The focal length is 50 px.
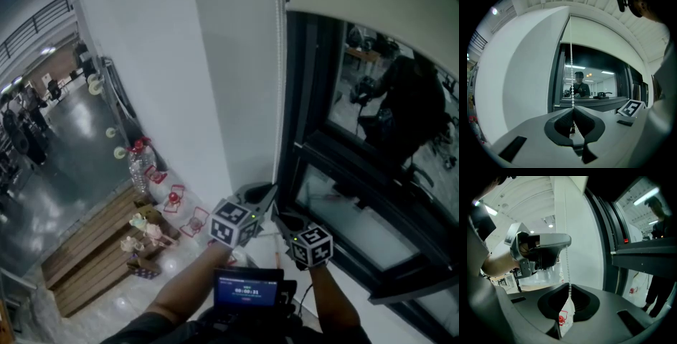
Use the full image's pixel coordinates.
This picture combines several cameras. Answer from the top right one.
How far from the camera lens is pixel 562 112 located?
7.8 cm

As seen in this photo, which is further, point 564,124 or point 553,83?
point 553,83

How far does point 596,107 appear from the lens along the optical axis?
0.332 meters

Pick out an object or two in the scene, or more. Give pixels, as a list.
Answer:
- bead chain (571,58)

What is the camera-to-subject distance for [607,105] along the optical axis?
1.142 ft

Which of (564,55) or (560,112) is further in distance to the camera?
(564,55)

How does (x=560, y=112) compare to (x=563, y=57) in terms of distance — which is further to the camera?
(x=563, y=57)

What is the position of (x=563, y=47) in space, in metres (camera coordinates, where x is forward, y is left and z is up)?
(0.372, 0.072, 0.307)

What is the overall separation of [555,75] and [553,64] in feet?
0.246

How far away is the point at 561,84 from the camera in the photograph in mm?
327

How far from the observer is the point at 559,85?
316 mm

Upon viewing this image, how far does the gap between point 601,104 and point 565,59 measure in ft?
1.502

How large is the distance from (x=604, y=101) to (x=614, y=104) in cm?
14.5

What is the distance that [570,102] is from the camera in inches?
12.79

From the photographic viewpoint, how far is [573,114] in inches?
3.90

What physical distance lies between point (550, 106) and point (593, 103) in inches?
11.91

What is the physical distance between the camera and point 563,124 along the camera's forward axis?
0.065m

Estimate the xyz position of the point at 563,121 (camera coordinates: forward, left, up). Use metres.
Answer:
(0.067, 0.013, -0.061)
